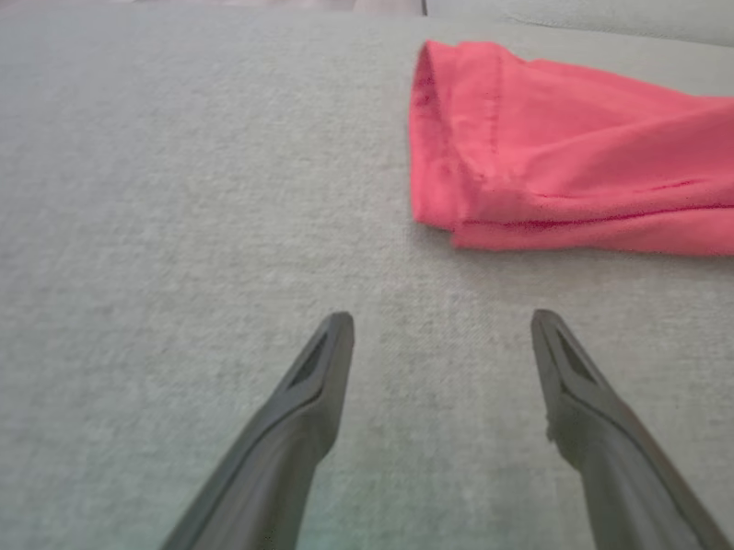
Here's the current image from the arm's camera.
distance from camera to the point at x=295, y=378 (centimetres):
8.7
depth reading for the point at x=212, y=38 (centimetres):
28.2
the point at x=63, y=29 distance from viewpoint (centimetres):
30.3
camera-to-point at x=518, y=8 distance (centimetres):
52.8
